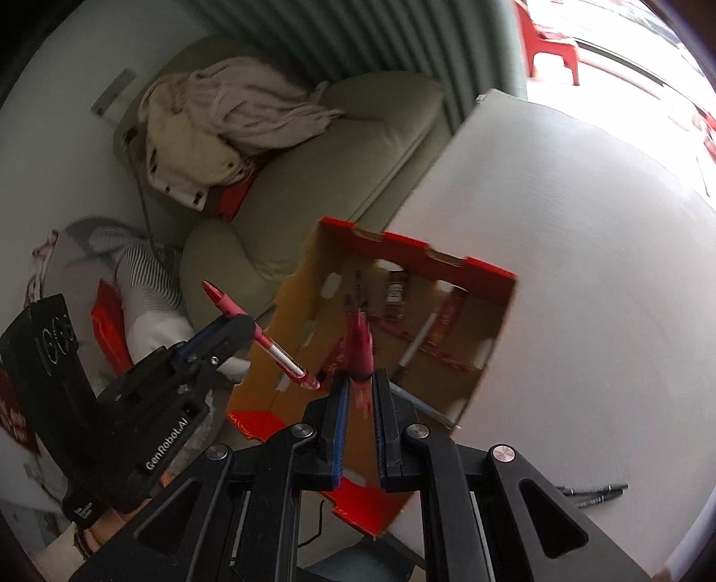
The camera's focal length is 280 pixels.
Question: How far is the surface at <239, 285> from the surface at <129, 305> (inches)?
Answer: 15 inches

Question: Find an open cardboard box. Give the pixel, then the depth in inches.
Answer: <448, 262>, 10 inches

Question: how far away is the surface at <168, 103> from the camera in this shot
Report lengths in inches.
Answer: 23 inches

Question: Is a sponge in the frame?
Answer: nope

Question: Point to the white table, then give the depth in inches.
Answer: <582, 268>, 10 inches

